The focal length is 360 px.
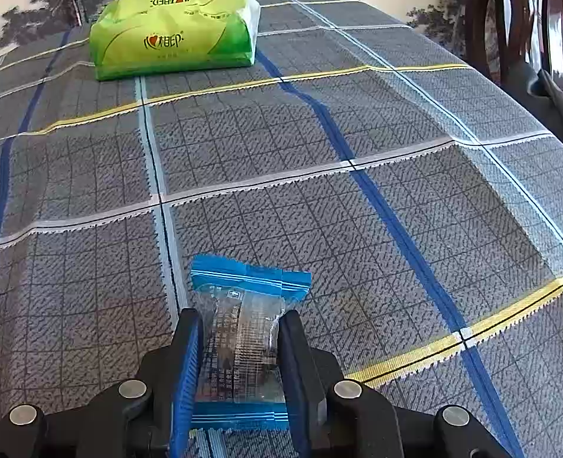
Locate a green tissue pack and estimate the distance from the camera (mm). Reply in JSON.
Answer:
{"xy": [177, 32], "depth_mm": 234}

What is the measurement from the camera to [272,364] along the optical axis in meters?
0.106

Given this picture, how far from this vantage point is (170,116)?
0.218 meters

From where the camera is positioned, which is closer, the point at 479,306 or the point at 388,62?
the point at 479,306

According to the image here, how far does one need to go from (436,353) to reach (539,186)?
14.3 cm

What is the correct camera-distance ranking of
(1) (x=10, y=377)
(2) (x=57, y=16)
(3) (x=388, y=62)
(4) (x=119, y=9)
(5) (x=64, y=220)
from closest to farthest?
(1) (x=10, y=377), (5) (x=64, y=220), (4) (x=119, y=9), (3) (x=388, y=62), (2) (x=57, y=16)

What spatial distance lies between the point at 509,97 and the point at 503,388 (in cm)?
25.8

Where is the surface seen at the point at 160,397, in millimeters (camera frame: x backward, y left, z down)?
(-73, 26, 38)

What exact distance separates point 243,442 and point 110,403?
53mm

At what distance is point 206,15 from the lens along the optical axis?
237 mm

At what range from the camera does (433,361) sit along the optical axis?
0.120 meters

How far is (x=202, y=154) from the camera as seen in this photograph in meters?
0.192

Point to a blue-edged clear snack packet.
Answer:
(245,328)

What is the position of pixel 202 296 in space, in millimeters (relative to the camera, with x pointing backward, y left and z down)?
(-116, 25, 22)

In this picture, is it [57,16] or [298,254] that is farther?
[57,16]

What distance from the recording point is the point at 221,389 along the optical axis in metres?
0.103

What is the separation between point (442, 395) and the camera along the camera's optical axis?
112 mm

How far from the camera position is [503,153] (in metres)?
0.205

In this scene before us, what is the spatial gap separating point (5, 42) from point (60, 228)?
1.857 ft

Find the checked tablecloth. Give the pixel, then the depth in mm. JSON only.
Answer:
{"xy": [354, 180], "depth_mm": 182}
